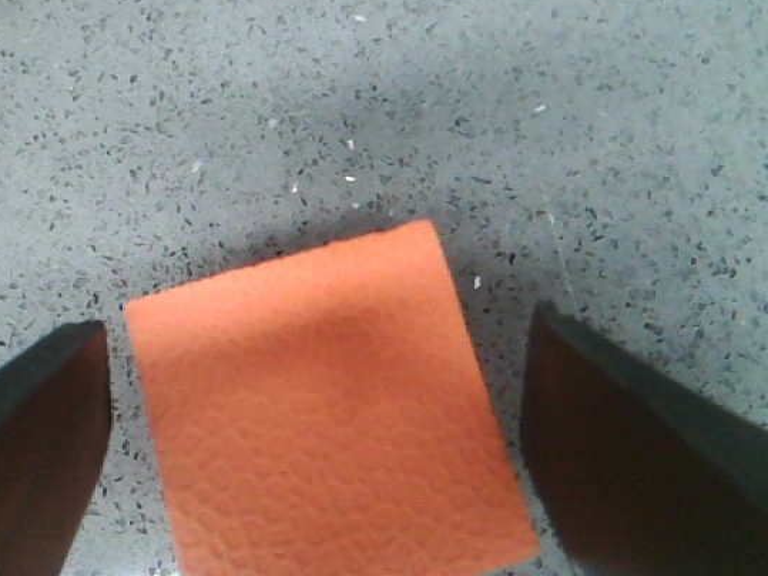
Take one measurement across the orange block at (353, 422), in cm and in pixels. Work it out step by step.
True size ≈ 5.8 cm
Endpoints: (161, 472), (485, 388)
Size in pixels = sqrt((485 - 161)^2 + (472 - 388)^2) = 335 px
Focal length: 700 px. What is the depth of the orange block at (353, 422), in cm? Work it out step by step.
Depth = focal length * true size / size in pixels = 700 * 5.8 / 335 = 12.1 cm
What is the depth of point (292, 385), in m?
0.12
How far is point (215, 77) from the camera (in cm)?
20.2
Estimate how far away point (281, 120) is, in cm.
19.9
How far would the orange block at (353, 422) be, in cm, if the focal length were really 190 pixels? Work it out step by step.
Depth = focal length * true size / size in pixels = 190 * 5.8 / 335 = 3.3 cm
